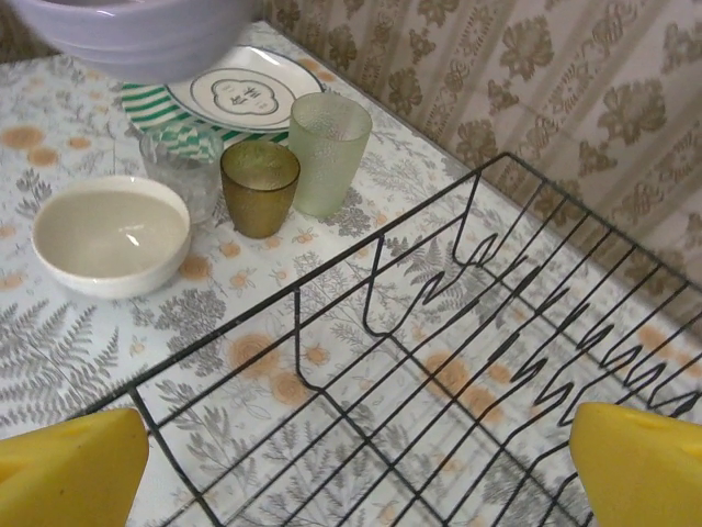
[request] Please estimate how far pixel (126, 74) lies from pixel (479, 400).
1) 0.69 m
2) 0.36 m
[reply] 2
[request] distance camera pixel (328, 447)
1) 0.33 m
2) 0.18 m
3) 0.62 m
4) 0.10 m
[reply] 1
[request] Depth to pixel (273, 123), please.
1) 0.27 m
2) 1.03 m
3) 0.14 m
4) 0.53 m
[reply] 4
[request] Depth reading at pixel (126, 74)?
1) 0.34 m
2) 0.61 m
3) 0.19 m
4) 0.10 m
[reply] 3
